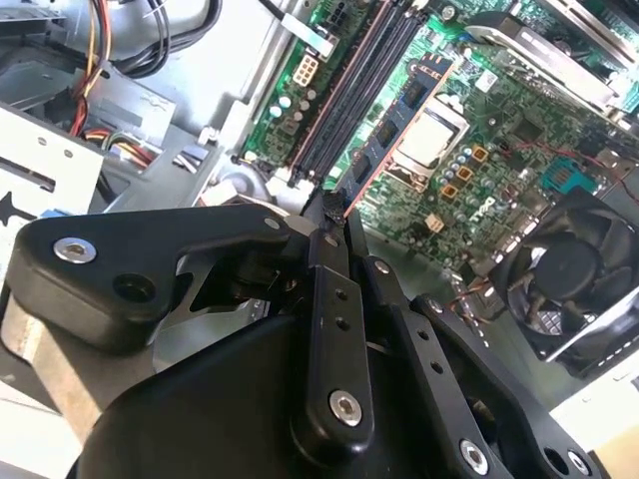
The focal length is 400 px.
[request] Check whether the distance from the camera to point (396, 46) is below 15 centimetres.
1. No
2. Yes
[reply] 1.
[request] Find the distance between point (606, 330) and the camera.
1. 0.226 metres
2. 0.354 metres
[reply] 1.
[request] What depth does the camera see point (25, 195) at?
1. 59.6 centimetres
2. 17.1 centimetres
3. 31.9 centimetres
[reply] 2.
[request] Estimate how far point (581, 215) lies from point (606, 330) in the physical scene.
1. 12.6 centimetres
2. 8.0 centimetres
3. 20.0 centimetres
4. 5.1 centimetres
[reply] 2.
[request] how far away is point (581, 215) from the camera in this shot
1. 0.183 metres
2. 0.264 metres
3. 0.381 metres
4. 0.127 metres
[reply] 2.
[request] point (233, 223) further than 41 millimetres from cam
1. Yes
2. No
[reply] 1.
